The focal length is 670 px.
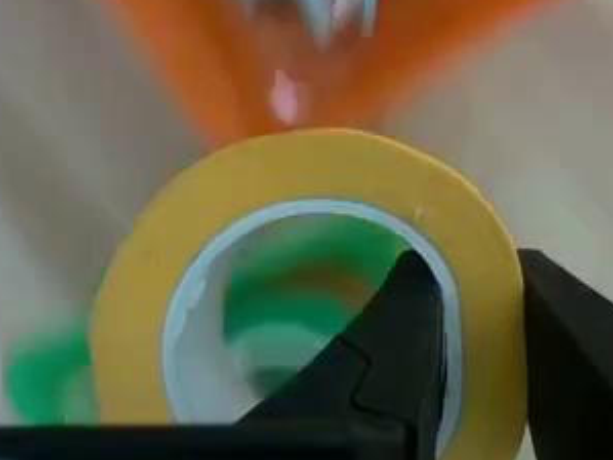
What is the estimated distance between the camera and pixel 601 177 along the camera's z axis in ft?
0.76

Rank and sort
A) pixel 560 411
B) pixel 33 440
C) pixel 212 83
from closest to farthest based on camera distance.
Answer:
1. pixel 33 440
2. pixel 560 411
3. pixel 212 83

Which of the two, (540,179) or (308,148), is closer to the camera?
(308,148)

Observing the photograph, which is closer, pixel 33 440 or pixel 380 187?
pixel 33 440

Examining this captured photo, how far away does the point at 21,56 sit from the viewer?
0.25 metres

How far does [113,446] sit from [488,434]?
7.0 cm

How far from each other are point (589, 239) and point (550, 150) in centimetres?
3.6

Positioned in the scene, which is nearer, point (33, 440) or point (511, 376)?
point (33, 440)

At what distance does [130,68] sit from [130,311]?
0.16 meters

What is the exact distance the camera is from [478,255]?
9.3 cm

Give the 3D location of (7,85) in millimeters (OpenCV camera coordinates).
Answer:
(-102, -51, 249)

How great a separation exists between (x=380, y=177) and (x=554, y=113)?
0.16 m

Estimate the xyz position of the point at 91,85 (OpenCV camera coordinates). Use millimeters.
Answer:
(-74, -51, 247)

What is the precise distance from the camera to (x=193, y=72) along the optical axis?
0.662ft

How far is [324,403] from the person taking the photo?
0.06 m

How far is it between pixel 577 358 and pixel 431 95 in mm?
173

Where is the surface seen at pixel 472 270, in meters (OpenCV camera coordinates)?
(0.024, 0.006, 0.094)

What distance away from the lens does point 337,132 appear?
9.5 cm

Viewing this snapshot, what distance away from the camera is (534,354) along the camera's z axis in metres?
0.09

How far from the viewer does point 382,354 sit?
7.2 centimetres

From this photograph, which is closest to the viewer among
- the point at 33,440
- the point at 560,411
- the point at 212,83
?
the point at 33,440

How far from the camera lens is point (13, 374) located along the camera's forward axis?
10.43 inches
